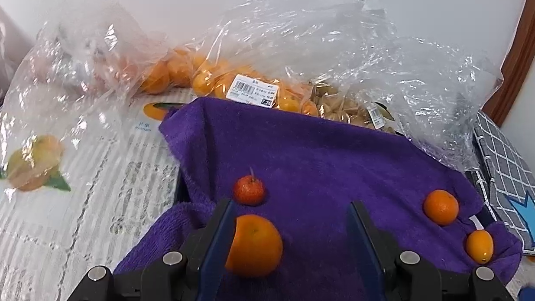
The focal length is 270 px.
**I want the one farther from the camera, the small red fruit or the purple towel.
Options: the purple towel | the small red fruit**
the purple towel

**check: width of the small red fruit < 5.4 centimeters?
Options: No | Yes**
Yes

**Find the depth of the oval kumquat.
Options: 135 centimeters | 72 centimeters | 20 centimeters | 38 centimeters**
20 centimeters

